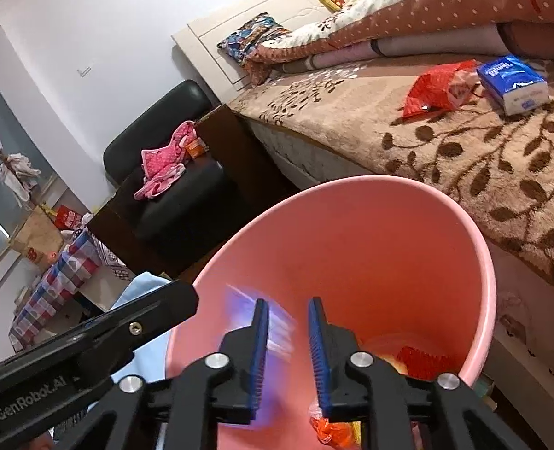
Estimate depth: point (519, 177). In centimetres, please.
Approx. 14.7 centimetres
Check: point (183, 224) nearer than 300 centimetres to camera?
Yes
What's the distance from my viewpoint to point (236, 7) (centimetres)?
Approx. 139.5 centimetres
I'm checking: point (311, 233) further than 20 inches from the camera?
No
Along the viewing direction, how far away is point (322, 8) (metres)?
Approx. 1.501 metres
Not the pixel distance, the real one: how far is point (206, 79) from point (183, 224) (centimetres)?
Approx. 93.2 centimetres
